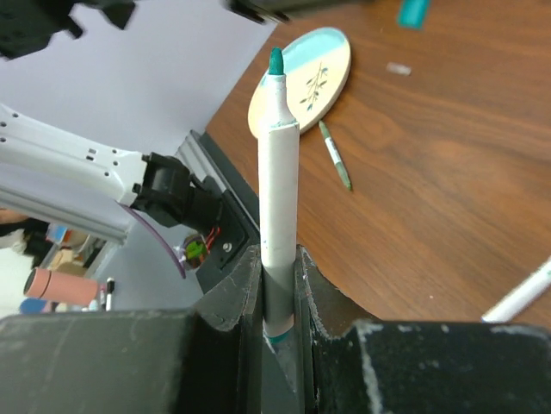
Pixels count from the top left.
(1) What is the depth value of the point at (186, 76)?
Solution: ~697 millimeters
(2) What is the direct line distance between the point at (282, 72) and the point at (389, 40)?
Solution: ~433 millimeters
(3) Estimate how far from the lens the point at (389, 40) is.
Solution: ~455 millimeters
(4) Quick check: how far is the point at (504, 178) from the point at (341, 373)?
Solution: ~314 millimeters
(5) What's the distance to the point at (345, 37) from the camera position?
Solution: ~498 millimeters
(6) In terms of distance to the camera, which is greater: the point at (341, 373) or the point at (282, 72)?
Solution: The point at (282, 72)
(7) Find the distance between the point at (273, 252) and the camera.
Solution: ~116 millimeters
